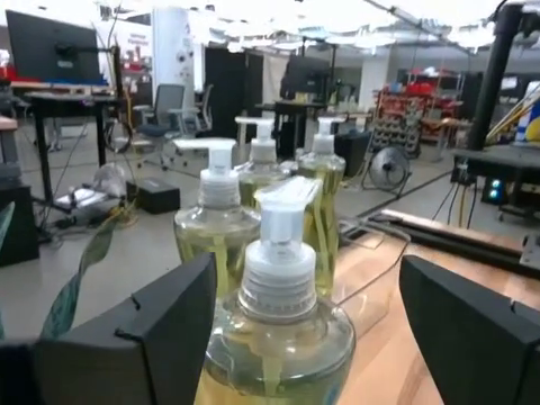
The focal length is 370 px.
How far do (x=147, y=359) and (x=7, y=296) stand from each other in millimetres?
2227

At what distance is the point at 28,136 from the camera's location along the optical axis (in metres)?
3.575

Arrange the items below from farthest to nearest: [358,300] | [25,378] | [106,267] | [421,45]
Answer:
1. [421,45]
2. [106,267]
3. [358,300]
4. [25,378]

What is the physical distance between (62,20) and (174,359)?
3232mm

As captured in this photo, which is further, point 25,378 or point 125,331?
point 125,331

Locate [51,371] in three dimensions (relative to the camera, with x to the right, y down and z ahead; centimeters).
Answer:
(-2.4, 1.8, 3.9)

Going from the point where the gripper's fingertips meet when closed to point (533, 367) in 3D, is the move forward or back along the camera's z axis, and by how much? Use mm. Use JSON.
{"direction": "back", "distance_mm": 52}

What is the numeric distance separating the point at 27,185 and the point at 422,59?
408.0 cm

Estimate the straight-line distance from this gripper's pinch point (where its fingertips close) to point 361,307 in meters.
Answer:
0.378

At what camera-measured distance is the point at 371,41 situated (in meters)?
4.247

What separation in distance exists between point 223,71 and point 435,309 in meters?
5.053

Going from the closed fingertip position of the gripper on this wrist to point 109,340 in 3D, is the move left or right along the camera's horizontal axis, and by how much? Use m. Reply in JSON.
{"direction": "left", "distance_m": 0.039}

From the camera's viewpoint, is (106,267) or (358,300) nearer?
(358,300)

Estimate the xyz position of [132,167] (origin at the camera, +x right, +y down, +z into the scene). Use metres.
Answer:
(-1.257, -0.323, 3.360)

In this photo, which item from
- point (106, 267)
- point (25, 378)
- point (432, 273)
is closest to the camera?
point (25, 378)

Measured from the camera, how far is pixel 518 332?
6.1cm

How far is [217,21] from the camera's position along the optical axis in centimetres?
459.5

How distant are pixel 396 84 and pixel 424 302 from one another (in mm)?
4653

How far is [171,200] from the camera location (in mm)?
2848

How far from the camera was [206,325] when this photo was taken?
0.094 meters

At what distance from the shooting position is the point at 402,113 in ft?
12.932

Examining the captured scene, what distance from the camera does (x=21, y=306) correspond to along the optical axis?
1.752m

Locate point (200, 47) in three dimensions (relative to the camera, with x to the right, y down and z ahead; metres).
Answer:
(-0.884, -1.985, 4.699)

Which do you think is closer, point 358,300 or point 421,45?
point 358,300

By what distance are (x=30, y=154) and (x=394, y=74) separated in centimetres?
397.1

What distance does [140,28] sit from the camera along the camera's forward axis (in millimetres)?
4294

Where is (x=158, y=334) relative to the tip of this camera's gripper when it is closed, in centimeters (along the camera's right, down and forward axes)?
(-3.3, 0.4, -4.3)
